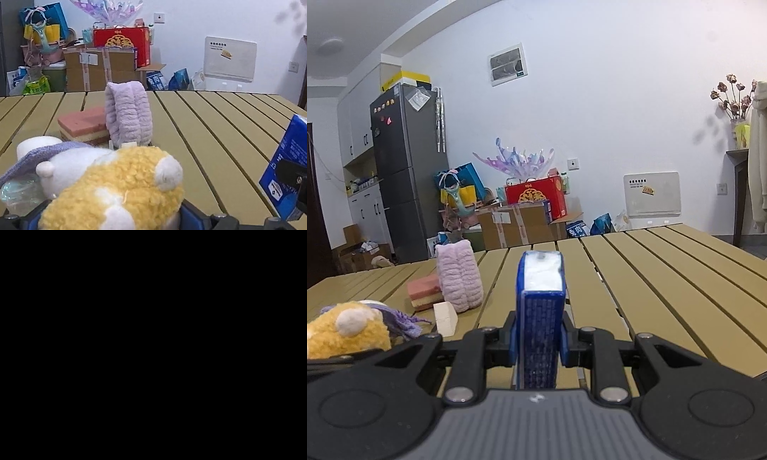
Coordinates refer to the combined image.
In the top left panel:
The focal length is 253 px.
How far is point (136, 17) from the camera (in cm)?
196.6
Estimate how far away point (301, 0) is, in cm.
138.7
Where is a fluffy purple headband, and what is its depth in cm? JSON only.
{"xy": [127, 113], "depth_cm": 35.1}
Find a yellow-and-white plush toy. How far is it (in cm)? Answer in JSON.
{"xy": [118, 204], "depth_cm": 11.0}
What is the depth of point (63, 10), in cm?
206.1
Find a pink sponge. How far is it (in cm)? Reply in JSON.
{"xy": [85, 126], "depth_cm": 38.0}
